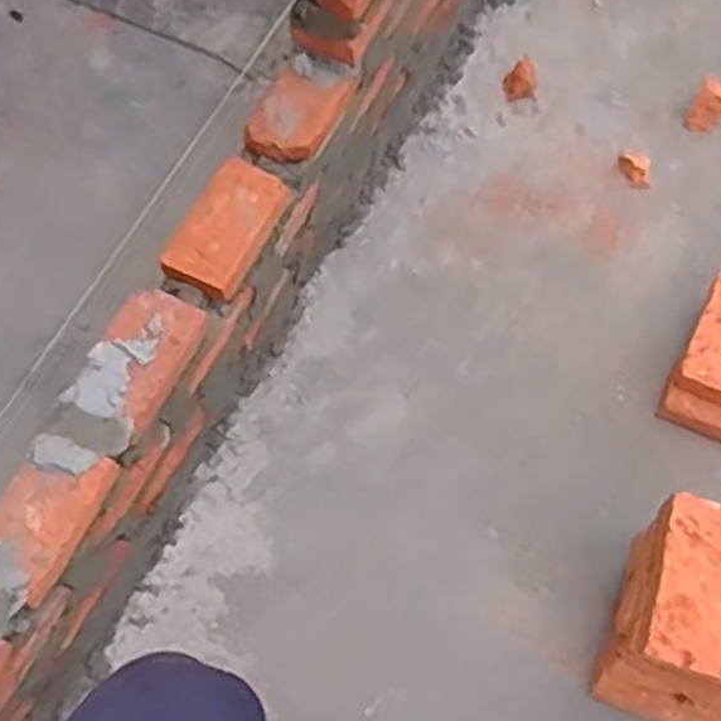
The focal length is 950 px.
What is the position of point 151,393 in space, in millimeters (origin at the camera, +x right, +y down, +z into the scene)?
(-269, 44, 1239)

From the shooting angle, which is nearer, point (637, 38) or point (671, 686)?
point (671, 686)

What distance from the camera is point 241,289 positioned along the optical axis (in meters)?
1.369

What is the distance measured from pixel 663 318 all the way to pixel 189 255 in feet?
2.519

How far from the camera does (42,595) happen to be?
116.9 centimetres

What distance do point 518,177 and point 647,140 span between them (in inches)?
9.21

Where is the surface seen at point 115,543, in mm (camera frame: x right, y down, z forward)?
(-335, 251, 1305)

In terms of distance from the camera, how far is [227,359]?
1.413 meters

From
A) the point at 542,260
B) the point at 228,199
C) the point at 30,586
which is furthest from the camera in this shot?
the point at 542,260

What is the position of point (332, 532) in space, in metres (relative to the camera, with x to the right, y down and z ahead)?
(-0.043, 0.261, 1.433)

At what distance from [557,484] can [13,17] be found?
4.414 ft

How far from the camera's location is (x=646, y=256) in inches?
63.16

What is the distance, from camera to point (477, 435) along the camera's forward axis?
1.470 m

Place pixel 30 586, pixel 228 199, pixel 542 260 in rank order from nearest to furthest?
pixel 30 586
pixel 228 199
pixel 542 260

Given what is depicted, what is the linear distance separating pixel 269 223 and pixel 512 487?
533 mm

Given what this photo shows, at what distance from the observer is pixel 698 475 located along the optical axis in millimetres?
1418

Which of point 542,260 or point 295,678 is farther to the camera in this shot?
point 542,260

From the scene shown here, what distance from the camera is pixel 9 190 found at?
5.540ft

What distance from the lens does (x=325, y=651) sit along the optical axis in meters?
1.357

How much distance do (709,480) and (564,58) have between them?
0.823 metres

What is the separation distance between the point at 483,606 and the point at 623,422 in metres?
0.361

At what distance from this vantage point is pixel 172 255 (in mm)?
1292

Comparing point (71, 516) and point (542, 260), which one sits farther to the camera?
point (542, 260)
